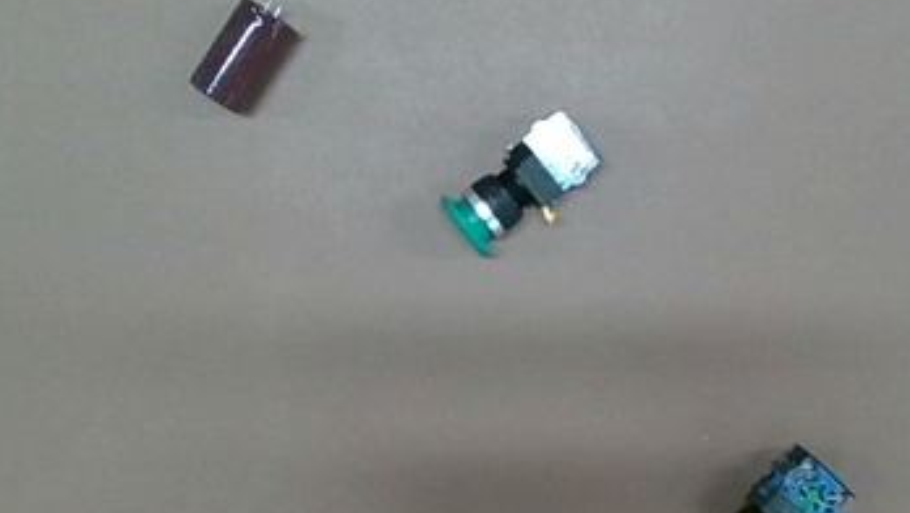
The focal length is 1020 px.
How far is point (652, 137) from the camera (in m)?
0.53
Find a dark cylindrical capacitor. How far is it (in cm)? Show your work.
Location: (254, 43)
Opposite edges: (215, 100), (279, 8)
Span in pixels = √((279 - 215)² + (100 - 8)²) = 112 px
Real span ≈ 5.5 cm
Distance from the camera = focal length · real span / span in pixels = 1020 · 5.5 / 112 = 50.1 cm
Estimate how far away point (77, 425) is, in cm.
54.0
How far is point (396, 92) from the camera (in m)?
0.52
